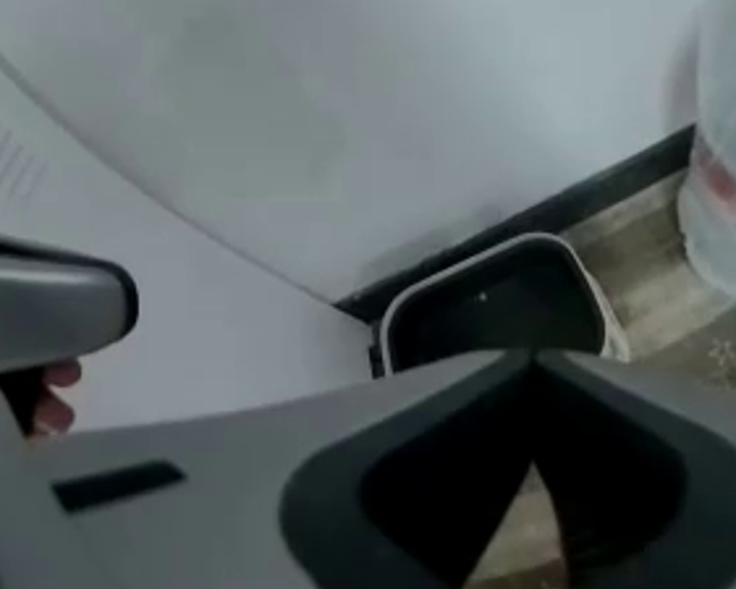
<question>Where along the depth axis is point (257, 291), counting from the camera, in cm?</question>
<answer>About 55.7 cm from the camera.</answer>
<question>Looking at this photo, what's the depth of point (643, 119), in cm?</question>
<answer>About 39.0 cm from the camera.</answer>
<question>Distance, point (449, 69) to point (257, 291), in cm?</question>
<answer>Estimated: 37.2 cm.</answer>
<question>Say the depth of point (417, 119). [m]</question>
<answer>The camera is 0.389 m from point (417, 119).</answer>
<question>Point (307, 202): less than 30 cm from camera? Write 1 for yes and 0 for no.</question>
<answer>0</answer>
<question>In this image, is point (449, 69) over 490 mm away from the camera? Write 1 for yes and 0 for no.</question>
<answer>0</answer>
